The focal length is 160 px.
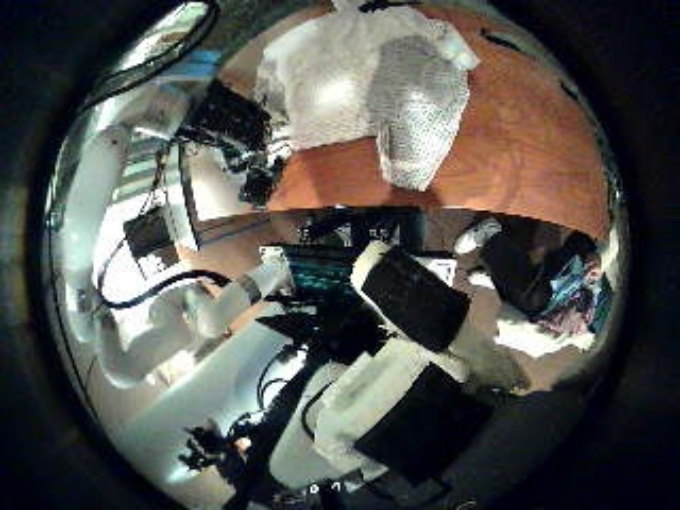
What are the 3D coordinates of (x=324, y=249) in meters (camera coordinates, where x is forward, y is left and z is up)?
(0.440, 0.029, 0.003)

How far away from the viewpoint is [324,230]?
559 mm

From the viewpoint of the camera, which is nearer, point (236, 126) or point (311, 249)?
point (236, 126)

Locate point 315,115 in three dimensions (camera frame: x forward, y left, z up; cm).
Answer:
(24.0, 3.5, 24.9)

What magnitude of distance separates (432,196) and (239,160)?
1.123 ft

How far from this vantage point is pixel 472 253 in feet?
2.661

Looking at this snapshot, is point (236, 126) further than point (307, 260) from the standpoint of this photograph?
No

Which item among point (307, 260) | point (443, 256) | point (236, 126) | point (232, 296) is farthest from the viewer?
point (307, 260)

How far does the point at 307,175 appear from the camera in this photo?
31.4cm

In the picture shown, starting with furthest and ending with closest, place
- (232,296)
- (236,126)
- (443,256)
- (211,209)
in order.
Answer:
(211,209)
(232,296)
(443,256)
(236,126)

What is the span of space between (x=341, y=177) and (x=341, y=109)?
0.124 metres

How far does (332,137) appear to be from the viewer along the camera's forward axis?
0.250 metres

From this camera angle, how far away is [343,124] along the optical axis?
0.754 ft

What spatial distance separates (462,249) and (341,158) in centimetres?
91.9

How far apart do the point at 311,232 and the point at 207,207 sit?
0.531m

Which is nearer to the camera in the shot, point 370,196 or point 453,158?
point 453,158

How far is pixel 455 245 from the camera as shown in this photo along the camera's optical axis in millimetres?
821

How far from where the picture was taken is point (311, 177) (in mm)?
311

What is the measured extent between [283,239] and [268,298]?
40.15 inches

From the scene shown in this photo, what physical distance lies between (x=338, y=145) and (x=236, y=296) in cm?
43.2

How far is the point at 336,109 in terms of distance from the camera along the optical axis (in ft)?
0.726

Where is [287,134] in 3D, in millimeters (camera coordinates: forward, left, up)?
(279, 96, 240)

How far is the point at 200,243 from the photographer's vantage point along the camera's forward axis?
3.133ft
